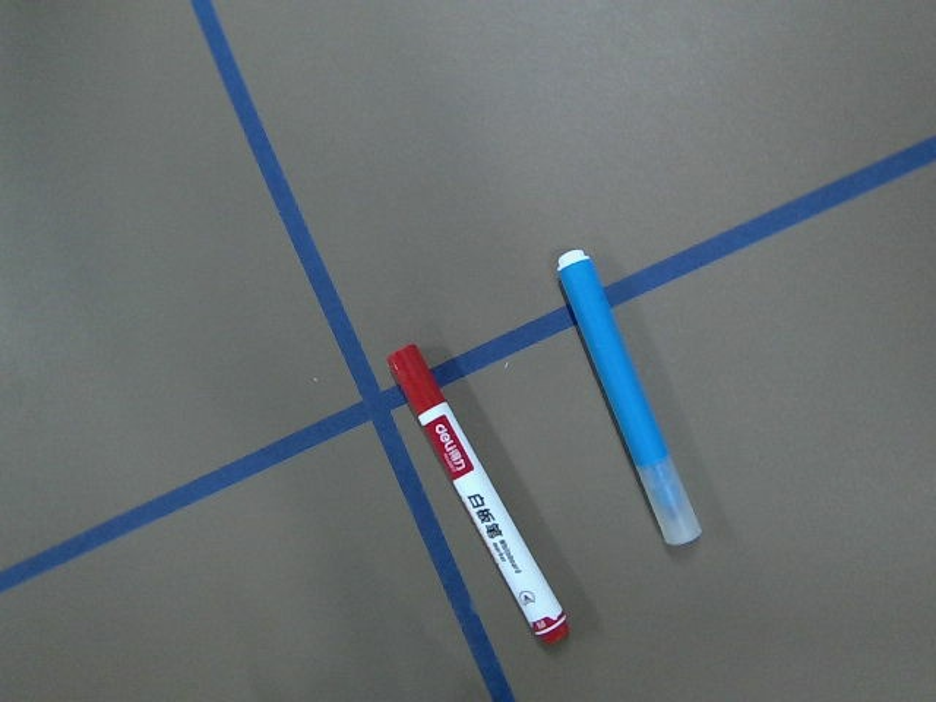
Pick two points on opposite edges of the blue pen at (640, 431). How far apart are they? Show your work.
True span ≈ 13.3 cm
Opposite edges: (568, 252), (685, 542)
Span in pixels = sqrt((685 - 568)^2 + (542 - 252)^2) = 313 px
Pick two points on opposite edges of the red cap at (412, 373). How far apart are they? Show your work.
True span ≈ 2.9 cm
Opposite edges: (400, 350), (430, 407)
Span in pixels = sqrt((430 - 400)^2 + (407 - 350)^2) = 64 px
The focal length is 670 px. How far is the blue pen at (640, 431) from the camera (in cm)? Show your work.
Depth = focal length * true span / span in pixels = 670 * 13.3 / 313 = 28.5 cm
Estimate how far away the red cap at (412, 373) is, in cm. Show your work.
Depth = focal length * true span / span in pixels = 670 * 2.9 / 64 = 30.4 cm
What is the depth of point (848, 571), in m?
0.281
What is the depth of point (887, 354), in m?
0.282
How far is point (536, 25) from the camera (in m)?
0.314
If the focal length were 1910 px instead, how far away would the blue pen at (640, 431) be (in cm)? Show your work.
Depth = focal length * true span / span in pixels = 1910 * 13.3 / 313 = 81.2 cm
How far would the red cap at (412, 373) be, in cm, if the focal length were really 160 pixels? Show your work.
Depth = focal length * true span / span in pixels = 160 * 2.9 / 64 = 7.2 cm
